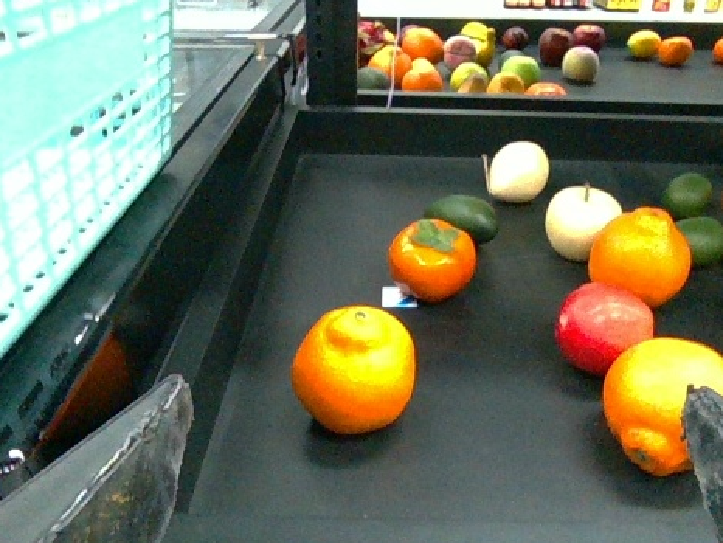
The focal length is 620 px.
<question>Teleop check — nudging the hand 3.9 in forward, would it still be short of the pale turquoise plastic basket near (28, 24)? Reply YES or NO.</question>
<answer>YES</answer>
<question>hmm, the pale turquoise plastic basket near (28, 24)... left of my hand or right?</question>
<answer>left</answer>
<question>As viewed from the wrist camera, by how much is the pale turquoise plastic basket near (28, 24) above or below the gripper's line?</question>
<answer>up by 1.0 in</answer>
